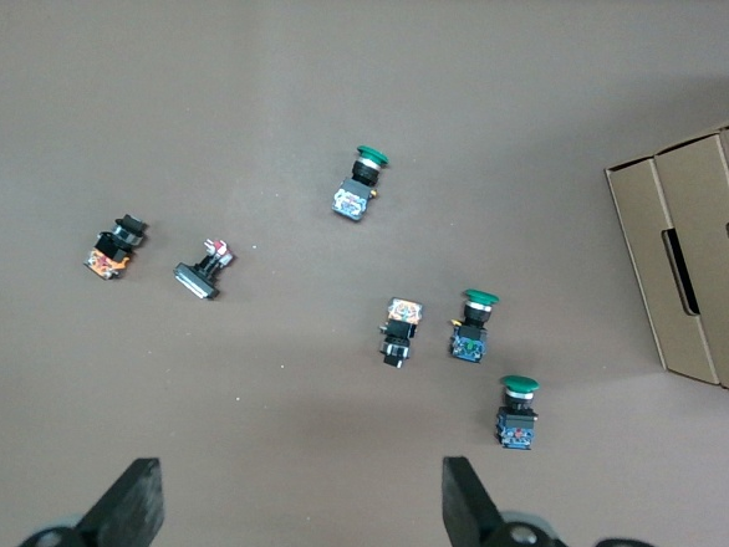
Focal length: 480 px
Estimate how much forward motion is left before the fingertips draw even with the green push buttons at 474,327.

37.0 centimeters

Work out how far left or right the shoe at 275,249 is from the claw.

I can't spot any shoe.

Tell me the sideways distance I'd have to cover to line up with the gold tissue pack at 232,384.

There isn't a gold tissue pack in this view.

